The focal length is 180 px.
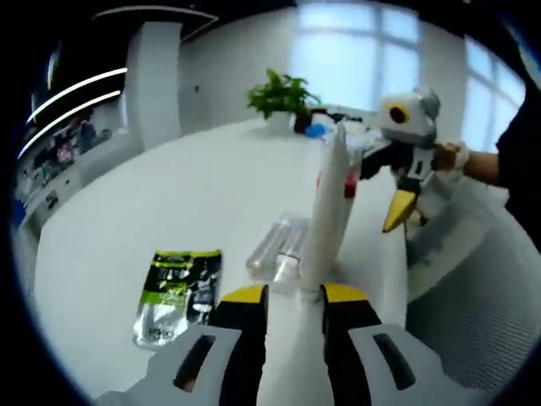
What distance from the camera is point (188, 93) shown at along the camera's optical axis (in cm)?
228.0

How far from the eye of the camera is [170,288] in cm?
17.8

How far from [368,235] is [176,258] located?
0.312 m

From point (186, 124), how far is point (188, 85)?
2.499 ft

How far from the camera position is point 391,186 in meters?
0.450

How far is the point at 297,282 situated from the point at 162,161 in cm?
68.7

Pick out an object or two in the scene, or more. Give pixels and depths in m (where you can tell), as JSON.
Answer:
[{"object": "white tube", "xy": [325, 211], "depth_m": 0.107}, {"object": "green-and-black sachet", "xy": [177, 283], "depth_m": 0.187}, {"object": "clear tube", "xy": [277, 245]}, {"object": "potted plant", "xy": [283, 93], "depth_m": 0.813}]

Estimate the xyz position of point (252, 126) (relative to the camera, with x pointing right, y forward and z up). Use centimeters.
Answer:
(-25.0, 114.1, 56.9)

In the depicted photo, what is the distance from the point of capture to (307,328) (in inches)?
6.32

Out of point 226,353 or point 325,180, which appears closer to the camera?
point 226,353

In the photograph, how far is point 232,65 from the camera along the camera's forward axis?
6.175 feet

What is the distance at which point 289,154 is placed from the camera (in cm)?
61.4

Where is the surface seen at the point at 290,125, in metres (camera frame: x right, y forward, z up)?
(0.012, 0.954, 0.474)

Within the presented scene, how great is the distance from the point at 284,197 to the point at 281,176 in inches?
4.13

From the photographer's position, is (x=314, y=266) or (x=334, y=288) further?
(x=314, y=266)

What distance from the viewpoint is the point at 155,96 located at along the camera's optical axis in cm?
156.6

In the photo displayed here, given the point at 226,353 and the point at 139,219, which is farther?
the point at 139,219

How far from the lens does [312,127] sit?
850 millimetres
